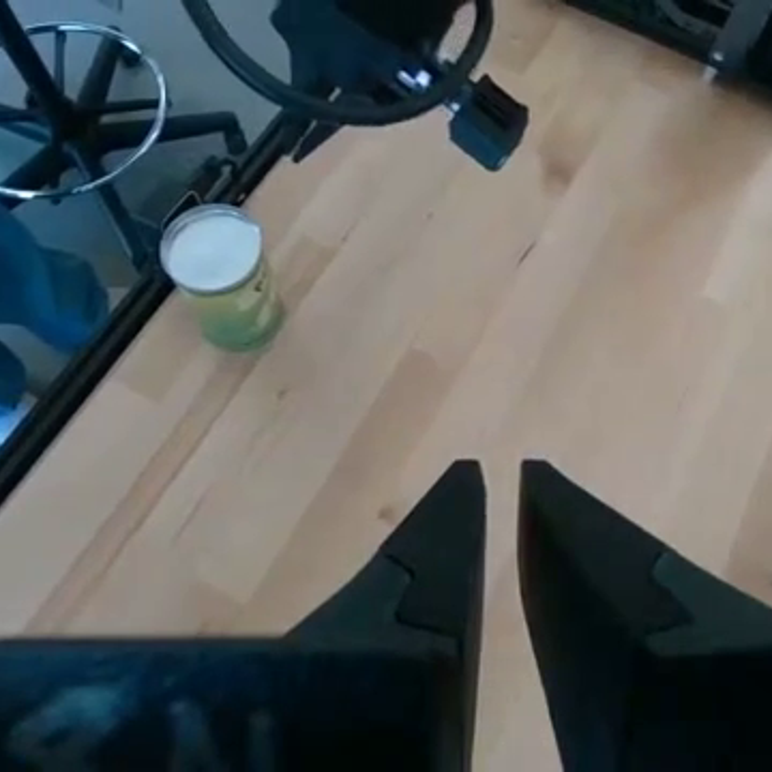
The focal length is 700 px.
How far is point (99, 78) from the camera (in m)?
1.50
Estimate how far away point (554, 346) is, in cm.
55.9
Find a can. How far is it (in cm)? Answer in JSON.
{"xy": [215, 266], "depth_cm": 46.4}
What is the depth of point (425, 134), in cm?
63.5
